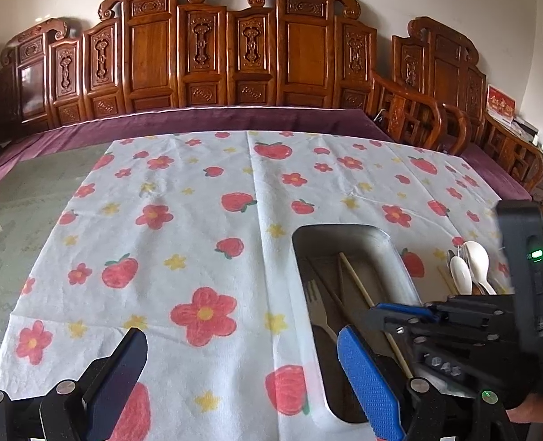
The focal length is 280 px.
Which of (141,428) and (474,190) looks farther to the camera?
(474,190)

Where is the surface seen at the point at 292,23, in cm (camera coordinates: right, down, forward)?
(12.3, -91.3, 103.4)

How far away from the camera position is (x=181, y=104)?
1.153 m

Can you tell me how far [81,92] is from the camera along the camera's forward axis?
3.370 feet

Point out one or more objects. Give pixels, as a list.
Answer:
- fork [317, 306]

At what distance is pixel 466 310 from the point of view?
173 mm

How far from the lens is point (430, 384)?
7.0cm

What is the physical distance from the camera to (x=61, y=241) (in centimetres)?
32.7

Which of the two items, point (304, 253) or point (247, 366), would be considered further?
point (304, 253)

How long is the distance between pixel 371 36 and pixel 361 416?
1.462 m

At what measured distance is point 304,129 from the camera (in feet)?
3.163

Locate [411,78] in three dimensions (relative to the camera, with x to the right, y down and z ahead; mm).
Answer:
(746, -765, 1179)

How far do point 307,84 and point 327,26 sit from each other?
1.071ft

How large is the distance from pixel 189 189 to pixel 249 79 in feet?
3.030

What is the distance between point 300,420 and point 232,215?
282 millimetres

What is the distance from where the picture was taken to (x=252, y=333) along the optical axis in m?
0.258

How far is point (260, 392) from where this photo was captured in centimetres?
21.2

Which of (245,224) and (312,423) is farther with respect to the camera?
(245,224)
